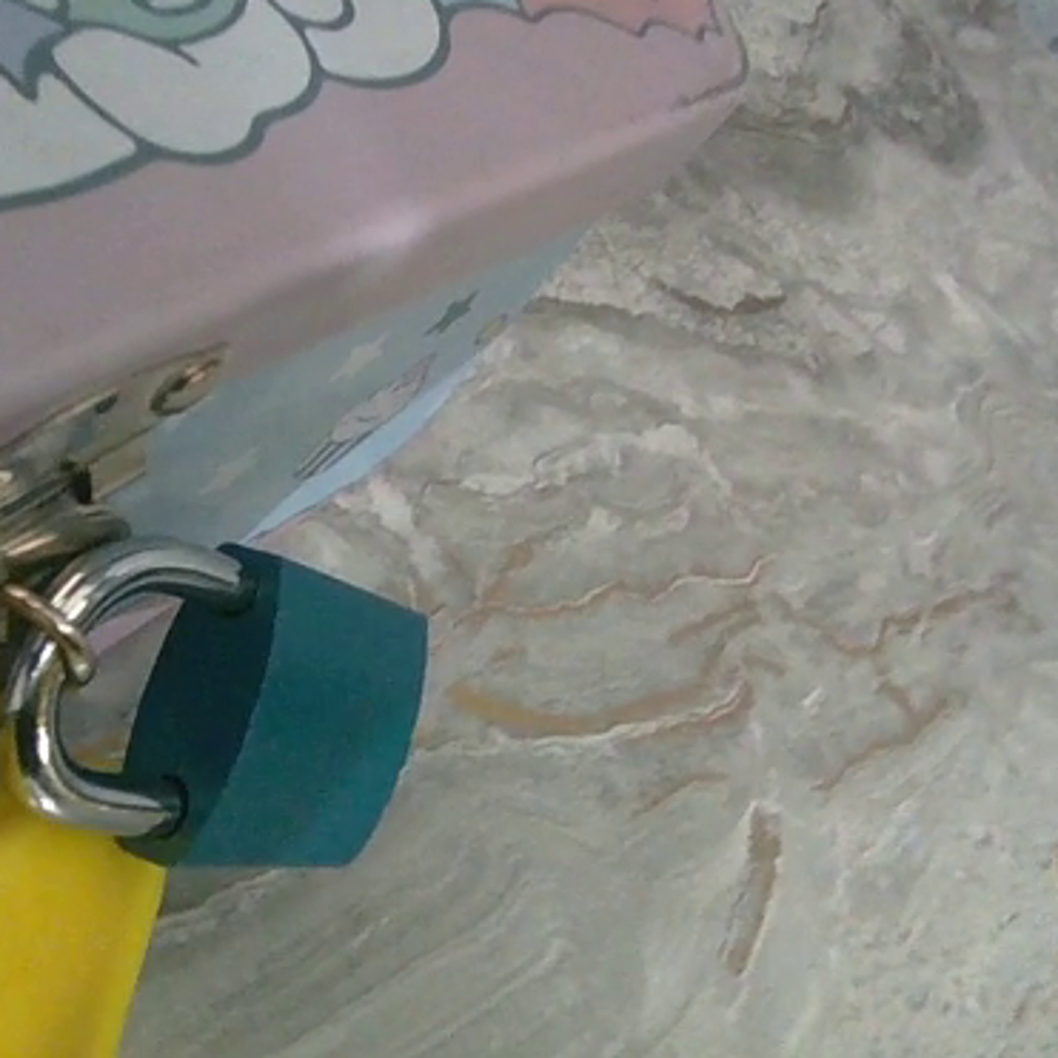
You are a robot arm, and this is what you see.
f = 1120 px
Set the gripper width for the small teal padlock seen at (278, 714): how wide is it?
0.031 metres.
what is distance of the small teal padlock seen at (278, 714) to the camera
0.082 metres.
